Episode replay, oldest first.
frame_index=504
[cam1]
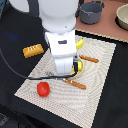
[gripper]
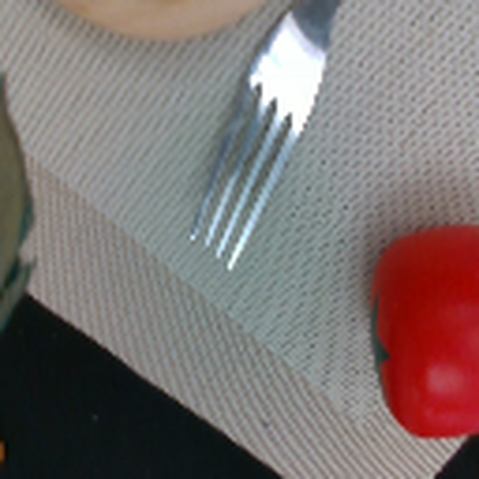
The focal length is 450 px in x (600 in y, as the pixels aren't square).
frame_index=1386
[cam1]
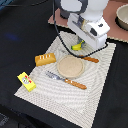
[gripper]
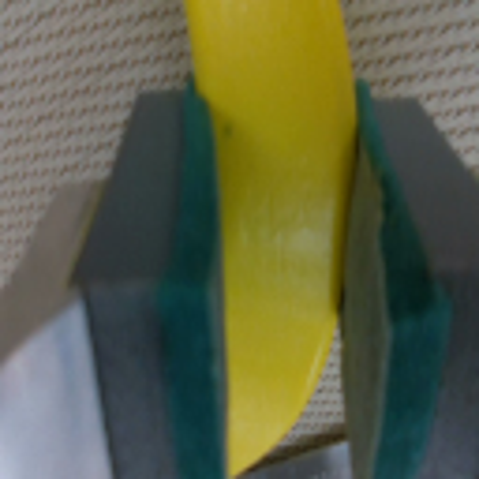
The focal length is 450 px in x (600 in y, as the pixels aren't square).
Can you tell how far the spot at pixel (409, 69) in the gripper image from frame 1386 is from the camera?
Estimated at 7.2 cm.

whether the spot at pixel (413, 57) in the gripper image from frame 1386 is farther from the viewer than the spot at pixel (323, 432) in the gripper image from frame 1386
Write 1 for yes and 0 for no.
0

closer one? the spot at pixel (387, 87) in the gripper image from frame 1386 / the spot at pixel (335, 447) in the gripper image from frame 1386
The spot at pixel (387, 87) in the gripper image from frame 1386 is closest.

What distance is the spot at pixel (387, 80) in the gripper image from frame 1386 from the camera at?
Depth: 7.3 cm.

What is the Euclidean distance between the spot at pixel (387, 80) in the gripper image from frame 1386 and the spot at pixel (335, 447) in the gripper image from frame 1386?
I'd say 6.4 cm.

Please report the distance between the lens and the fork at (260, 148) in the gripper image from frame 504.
It's roughly 15.5 cm from the lens.

